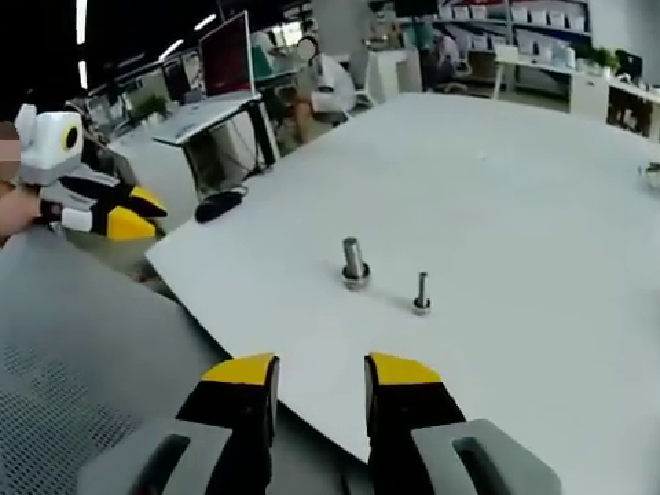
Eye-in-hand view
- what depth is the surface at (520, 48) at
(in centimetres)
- It's 326.7 centimetres away.
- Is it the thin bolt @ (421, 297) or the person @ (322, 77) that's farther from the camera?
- It's the person.
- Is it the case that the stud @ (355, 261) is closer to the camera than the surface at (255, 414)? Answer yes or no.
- No.
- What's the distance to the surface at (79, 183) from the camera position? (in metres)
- Around 0.219 metres.
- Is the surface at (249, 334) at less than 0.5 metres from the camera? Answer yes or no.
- Yes.
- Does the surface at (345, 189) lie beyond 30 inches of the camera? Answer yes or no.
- No.
